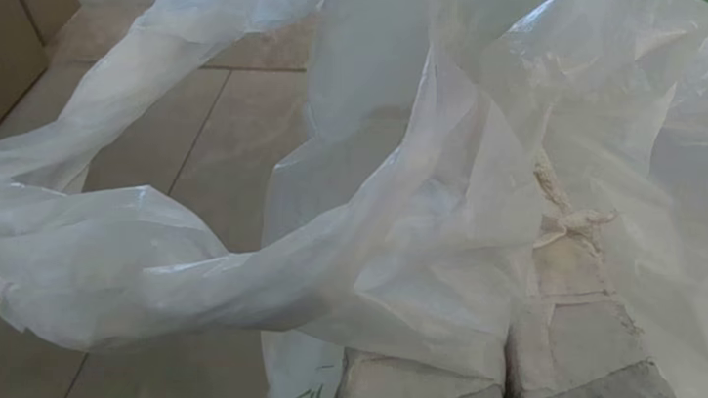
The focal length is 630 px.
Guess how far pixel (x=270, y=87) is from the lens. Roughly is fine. approx. 131 cm
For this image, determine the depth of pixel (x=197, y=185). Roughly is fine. approx. 112 cm
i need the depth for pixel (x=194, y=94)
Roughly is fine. approx. 131 cm
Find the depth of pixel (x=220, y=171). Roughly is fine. approx. 114 cm
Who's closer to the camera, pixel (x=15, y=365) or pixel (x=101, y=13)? pixel (x=15, y=365)
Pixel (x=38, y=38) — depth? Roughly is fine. approx. 139 cm
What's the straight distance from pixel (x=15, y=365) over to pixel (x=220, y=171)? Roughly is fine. approx. 42 cm
